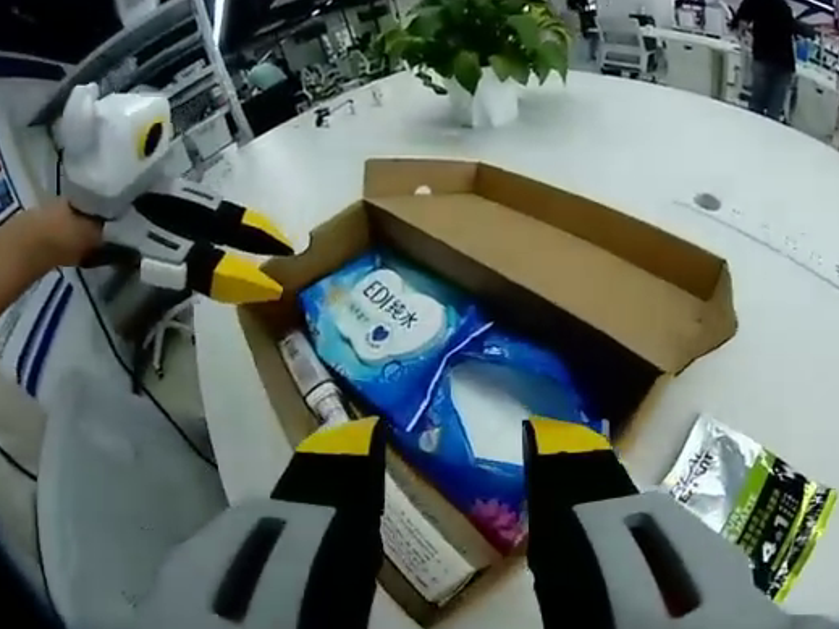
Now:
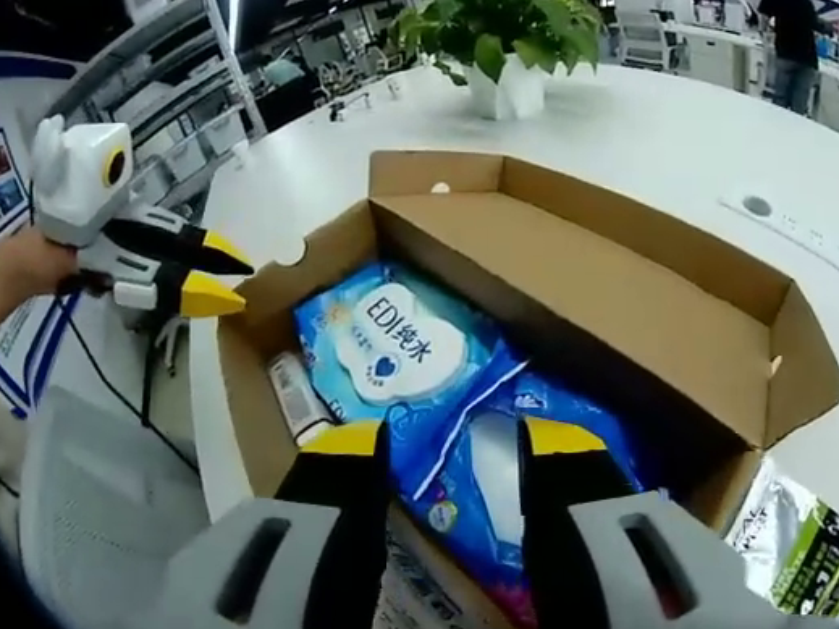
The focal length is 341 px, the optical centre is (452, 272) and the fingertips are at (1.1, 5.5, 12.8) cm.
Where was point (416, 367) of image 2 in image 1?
[405, 332]
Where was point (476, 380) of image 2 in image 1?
[452, 337]
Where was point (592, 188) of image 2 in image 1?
[554, 190]
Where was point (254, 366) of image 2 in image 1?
[267, 339]
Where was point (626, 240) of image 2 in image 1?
[581, 232]
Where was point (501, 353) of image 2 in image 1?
[472, 316]
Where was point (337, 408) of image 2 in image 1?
[340, 369]
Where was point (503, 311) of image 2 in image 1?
[475, 285]
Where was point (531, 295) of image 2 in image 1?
[499, 273]
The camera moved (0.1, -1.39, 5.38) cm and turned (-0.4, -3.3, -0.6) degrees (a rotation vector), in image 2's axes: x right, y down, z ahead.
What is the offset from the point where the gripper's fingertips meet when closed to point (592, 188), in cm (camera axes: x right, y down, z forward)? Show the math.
In image 1: (554, 190)
Lens distortion: too large to triangulate
Depth ~ 26.9 cm
Right of the camera ~ 12.0 cm
Down from the camera ~ -7.2 cm
From the fingertips = (right, down, depth) - fingertips = (12.0, -7.2, 26.9) - (1.1, 5.5, 12.8) = (10.9, -12.7, 14.1) cm
Is that point where the fingertips would close? no
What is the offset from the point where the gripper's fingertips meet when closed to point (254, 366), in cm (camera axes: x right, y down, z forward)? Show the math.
In image 1: (267, 339)
Lens distortion: too large to triangulate
Depth ~ 21.9 cm
Right of the camera ~ -14.9 cm
Down from the camera ~ 7.1 cm
From the fingertips = (right, down, depth) - fingertips = (-14.9, 7.1, 21.9) - (1.1, 5.5, 12.8) = (-16.0, 1.6, 9.1) cm
Is that point where the fingertips would close? no
